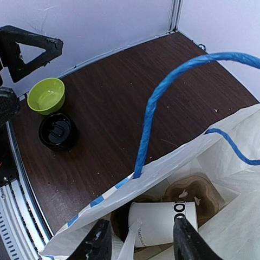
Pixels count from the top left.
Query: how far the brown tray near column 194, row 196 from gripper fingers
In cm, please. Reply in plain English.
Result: 33.0 centimetres.
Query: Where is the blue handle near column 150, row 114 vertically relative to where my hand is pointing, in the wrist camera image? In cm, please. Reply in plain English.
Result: Jog 5.5 centimetres up.
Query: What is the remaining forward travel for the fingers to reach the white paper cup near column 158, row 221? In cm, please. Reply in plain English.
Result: About 11.8 centimetres, forward only.
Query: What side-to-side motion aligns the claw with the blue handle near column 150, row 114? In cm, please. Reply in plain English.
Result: For the blue handle near column 150, row 114: 0.4 centimetres to the right.
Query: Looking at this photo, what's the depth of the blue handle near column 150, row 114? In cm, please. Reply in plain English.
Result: I'd say 9.8 centimetres.
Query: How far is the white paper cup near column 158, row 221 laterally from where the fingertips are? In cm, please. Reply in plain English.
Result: 2.7 centimetres to the right.
